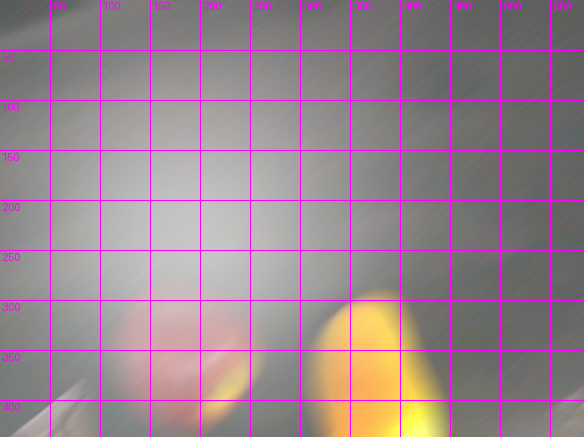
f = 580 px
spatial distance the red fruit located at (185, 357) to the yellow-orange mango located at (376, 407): 9.2 centimetres
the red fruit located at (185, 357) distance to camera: 27.7 centimetres
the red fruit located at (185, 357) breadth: 7.4 centimetres
